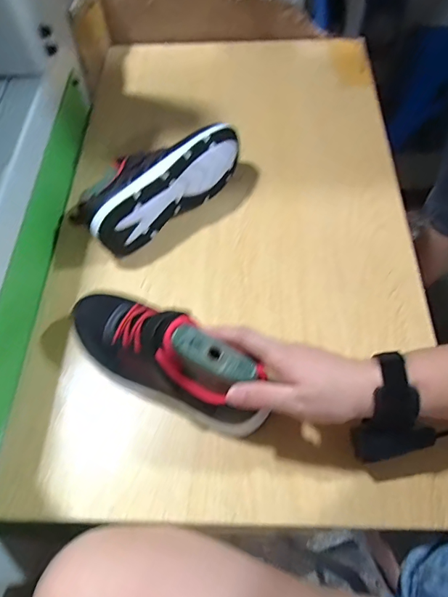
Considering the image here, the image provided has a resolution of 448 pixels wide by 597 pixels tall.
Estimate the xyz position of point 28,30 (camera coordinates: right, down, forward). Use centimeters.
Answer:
(-24.0, -32.8, 54.5)

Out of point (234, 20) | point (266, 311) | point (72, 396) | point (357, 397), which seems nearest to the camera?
point (357, 397)

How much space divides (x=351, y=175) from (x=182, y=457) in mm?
454

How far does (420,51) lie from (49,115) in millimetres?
1051

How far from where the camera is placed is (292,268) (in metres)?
0.57

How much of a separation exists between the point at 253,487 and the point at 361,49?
0.77 m

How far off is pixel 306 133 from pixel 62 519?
0.60 meters

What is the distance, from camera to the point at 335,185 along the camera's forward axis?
0.64m

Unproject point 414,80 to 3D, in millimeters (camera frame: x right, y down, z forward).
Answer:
(541, -617, 1263)

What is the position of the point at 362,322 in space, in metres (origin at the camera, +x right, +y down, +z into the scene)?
(0.166, 0.030, 0.529)

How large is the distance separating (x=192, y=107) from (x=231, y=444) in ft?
1.74

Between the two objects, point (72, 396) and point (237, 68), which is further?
point (237, 68)

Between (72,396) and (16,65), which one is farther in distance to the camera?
(16,65)

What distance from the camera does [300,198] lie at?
63.3cm

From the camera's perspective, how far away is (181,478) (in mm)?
437

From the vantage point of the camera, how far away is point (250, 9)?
794mm

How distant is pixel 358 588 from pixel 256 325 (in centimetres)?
43.8

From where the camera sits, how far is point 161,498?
429 millimetres

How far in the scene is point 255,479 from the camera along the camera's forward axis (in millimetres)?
431

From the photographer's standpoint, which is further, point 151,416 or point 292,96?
point 292,96

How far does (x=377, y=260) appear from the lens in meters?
0.57

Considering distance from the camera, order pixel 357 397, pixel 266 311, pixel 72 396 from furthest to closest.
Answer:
pixel 266 311, pixel 72 396, pixel 357 397

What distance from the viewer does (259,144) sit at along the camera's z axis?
26.25 inches
